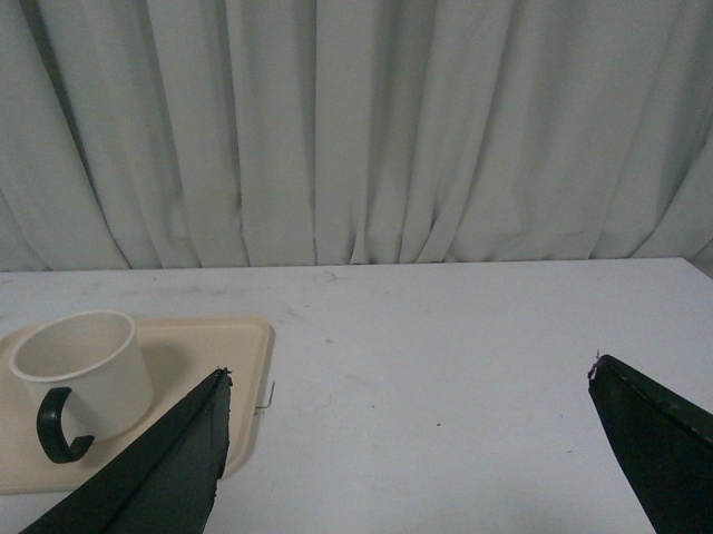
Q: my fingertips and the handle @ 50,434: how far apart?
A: about 32.9 cm
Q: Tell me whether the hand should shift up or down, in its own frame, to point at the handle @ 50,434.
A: down
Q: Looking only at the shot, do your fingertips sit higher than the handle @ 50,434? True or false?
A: true
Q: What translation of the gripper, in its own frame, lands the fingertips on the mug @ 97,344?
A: left: 26.3 cm, then down: 20.7 cm, then forward: 26.1 cm
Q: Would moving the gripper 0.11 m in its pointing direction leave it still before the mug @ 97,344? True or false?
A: true
